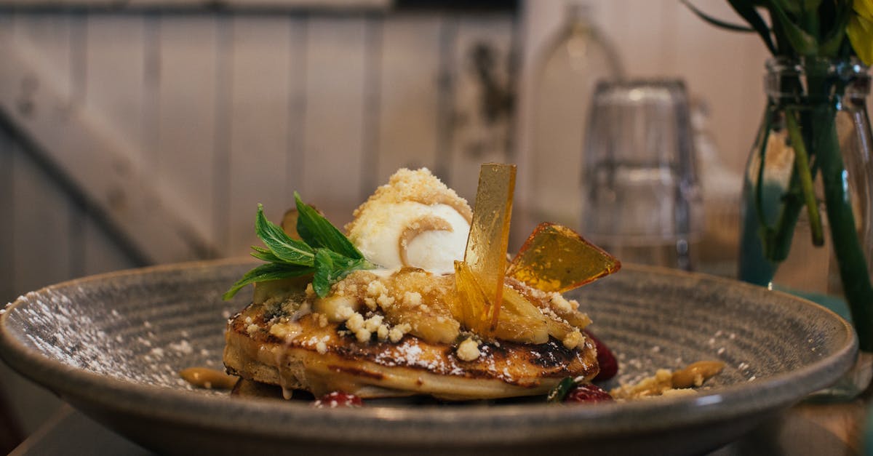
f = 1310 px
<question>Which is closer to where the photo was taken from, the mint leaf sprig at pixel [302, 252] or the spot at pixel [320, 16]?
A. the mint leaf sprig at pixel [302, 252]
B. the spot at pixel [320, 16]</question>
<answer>A</answer>
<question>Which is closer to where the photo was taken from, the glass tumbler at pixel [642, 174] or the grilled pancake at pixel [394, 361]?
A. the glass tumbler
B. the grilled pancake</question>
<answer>B</answer>
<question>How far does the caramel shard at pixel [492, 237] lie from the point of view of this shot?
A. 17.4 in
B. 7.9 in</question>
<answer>A</answer>
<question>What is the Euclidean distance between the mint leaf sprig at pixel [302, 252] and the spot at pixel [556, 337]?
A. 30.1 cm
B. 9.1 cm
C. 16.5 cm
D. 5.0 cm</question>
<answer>B</answer>
